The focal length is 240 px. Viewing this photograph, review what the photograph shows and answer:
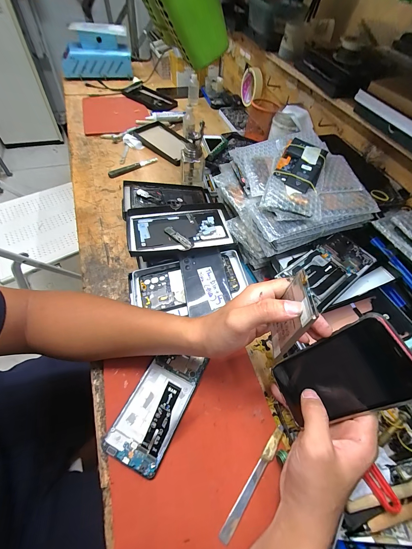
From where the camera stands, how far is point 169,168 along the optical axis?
0.616 metres

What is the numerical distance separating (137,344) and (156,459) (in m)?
0.129

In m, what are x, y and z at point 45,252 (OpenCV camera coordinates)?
(-0.510, -0.069, 0.762)

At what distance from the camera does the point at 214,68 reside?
33.64 inches

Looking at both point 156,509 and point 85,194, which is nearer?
point 156,509

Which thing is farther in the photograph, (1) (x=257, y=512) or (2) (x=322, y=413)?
(1) (x=257, y=512)

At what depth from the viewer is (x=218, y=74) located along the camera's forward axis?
88.9 cm

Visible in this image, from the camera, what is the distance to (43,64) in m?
1.598

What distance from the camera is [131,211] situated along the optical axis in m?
0.435

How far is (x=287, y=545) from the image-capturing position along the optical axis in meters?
0.203

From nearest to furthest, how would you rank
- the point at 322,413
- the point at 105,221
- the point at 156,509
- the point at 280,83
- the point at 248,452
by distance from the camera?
the point at 322,413, the point at 156,509, the point at 248,452, the point at 105,221, the point at 280,83

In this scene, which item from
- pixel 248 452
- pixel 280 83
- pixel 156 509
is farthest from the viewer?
pixel 280 83

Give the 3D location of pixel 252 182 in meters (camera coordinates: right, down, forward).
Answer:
(0.071, -0.141, 0.369)

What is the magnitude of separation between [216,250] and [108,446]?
30.4cm

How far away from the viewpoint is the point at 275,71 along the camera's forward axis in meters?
0.647

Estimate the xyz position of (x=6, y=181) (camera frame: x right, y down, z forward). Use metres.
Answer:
(-1.200, -0.562, 1.445)

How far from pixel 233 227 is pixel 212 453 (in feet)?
1.057

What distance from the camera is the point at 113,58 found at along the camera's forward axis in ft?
2.570

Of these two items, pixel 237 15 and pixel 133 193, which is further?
pixel 237 15

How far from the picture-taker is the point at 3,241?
768 mm

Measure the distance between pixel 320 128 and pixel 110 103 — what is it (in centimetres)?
61.9

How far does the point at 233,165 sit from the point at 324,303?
10.66 inches

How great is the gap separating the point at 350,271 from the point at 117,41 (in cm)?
104.4
